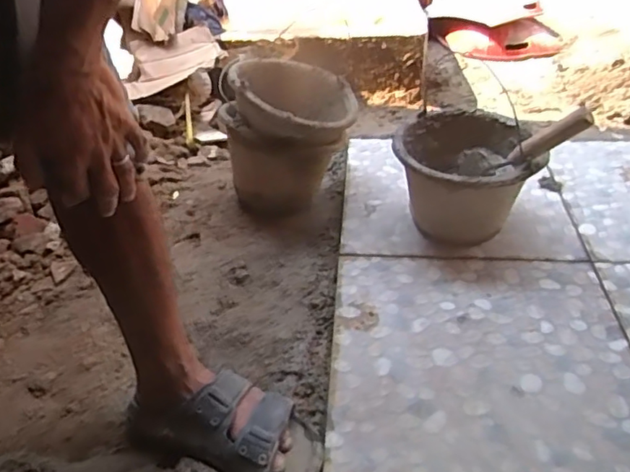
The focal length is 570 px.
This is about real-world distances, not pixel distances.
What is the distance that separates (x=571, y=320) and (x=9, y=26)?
29.73 inches

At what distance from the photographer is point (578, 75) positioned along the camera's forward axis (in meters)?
1.663

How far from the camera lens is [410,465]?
2.108 feet

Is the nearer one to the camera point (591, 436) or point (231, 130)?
point (591, 436)

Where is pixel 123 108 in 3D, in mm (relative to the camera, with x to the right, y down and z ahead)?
(-173, -115, 510)

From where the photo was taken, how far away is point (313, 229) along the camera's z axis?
1.021 m

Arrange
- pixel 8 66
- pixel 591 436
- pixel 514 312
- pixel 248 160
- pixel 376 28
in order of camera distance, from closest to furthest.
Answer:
pixel 8 66, pixel 591 436, pixel 514 312, pixel 248 160, pixel 376 28

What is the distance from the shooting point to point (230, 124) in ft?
3.268

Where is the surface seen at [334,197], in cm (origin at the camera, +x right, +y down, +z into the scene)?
(3.6, -7.4, 108.2)

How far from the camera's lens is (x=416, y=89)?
151.4 centimetres

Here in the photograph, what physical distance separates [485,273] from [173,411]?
0.501 m

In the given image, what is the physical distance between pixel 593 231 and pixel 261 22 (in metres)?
1.427

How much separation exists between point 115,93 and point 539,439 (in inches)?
23.08

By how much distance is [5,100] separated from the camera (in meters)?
0.466

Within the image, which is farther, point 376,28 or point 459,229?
point 376,28

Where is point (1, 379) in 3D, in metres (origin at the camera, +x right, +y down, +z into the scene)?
(-0.430, 0.196, 0.774)

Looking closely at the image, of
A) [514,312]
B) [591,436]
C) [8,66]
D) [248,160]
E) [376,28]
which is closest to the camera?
[8,66]

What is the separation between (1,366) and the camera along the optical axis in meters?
0.789

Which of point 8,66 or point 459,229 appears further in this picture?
point 459,229

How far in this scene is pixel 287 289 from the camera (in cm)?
91.1

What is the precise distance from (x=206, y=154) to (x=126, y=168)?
2.509 feet

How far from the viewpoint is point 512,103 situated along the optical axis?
5.425 feet

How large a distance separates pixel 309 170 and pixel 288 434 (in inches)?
15.94
